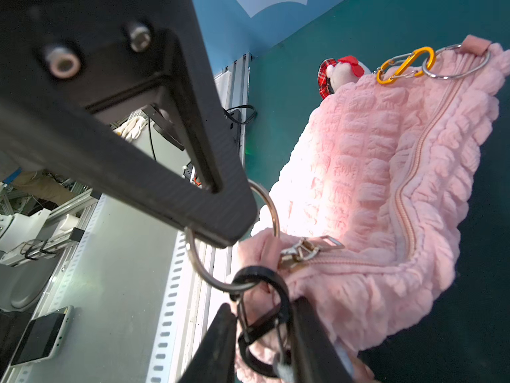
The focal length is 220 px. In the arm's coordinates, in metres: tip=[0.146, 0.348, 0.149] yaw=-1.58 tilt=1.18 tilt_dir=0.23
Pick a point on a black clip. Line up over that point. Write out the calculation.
Black clip: at (259, 270)
Going straight down, the gripper lands at: (267, 321)
Error right in the image: about 0.009 m, ignoring height (the point only appears left of the landing spot because of the viewpoint)
Error up in the image: about 0.012 m
Image right, in the arm's axes = (cos(yaw), sin(yaw)) = (cos(-1.58), sin(-1.58)) = (-0.009, -1.000)
Image up, in the arm's axes = (-sin(yaw), cos(yaw)) = (1.000, -0.009)
Move = error right * image right + error up * image up = 0.009 * (-0.009, -1.000) + 0.012 * (1.000, -0.009) = (0.012, -0.009) m
New position = tip + move = (0.146, 0.348) + (0.012, -0.009) = (0.158, 0.339) m
Length of the move = sqrt(0.012^2 + (-0.009)^2) = 0.015 m
Lined up before the move (within 0.02 m)? 0.015 < 0.02, so yes
